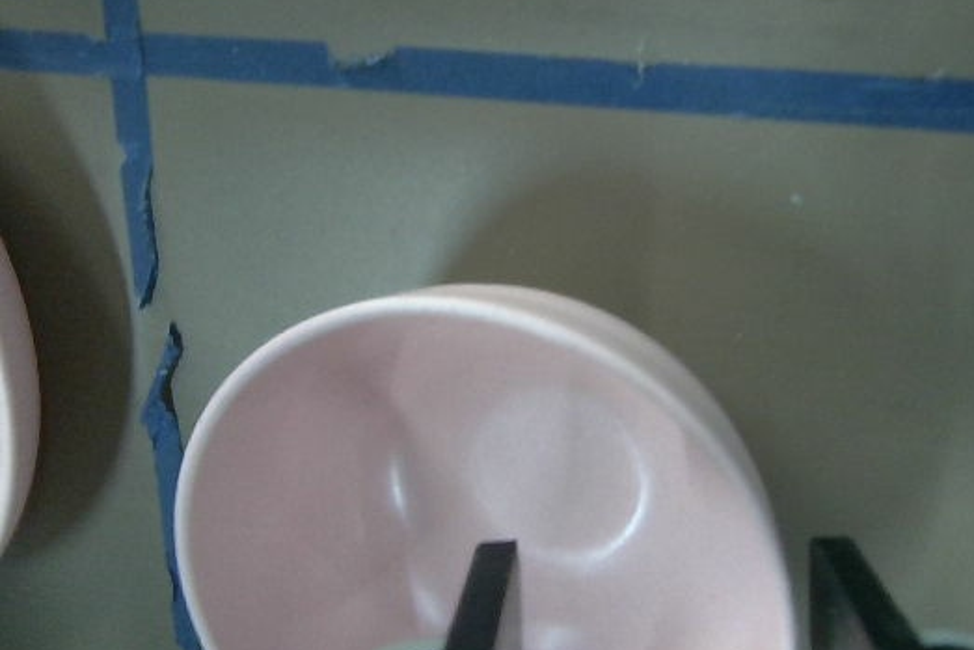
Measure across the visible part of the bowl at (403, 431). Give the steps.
Physical size ≈ 11.2 cm
Edges: (177, 502), (764, 502)
Size in pixels = 764 − 177 = 587 px
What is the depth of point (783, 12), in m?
0.167
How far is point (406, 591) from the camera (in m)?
0.214
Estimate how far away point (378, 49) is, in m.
0.189
